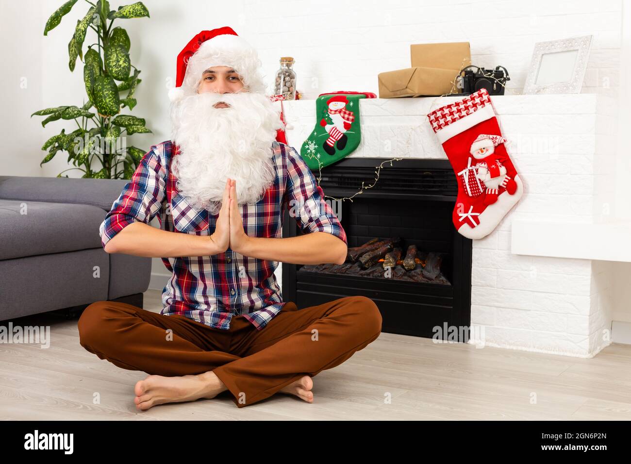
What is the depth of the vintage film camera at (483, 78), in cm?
269.1
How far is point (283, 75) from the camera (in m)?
3.13
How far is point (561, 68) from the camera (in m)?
2.60
